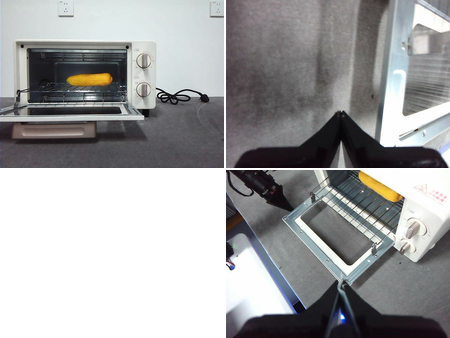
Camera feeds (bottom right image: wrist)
Q: what is distance of the corn seen at (380,186) to the camera
No need to be exact.
A: Around 15 inches
Q: What distance is there between the corn seen at (380,186) and the spot at pixel (347,176)? No need to be exact.
A: Around 7 inches
Q: Let me know the depth of the spot at pixel (269,245). No need to be exact.
A: Around 20 inches
Q: Guess how far the spot at pixel (238,299) is from the lens. No need to be exact.
A: Around 17 inches
